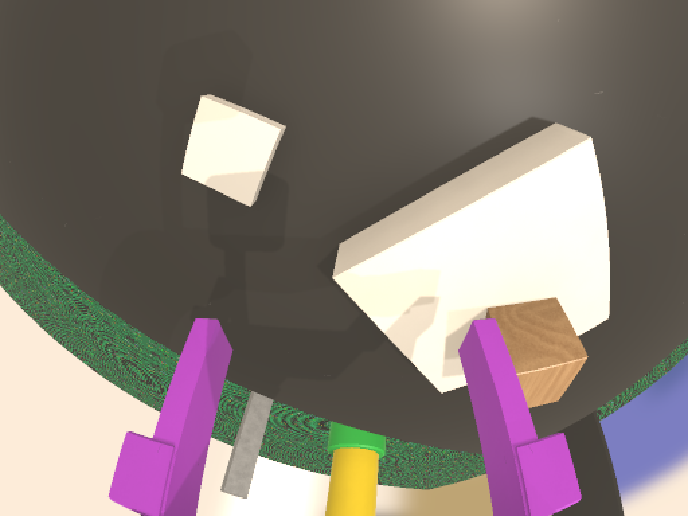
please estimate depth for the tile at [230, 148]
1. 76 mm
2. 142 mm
2
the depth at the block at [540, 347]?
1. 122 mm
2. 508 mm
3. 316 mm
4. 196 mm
1
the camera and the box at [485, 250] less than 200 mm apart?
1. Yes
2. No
1
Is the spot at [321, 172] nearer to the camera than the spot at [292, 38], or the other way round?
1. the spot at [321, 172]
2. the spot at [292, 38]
2
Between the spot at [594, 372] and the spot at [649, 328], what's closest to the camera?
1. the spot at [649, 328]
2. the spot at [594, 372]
1
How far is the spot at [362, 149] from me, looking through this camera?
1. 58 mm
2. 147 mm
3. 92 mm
2
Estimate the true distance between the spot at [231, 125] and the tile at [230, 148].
13 mm
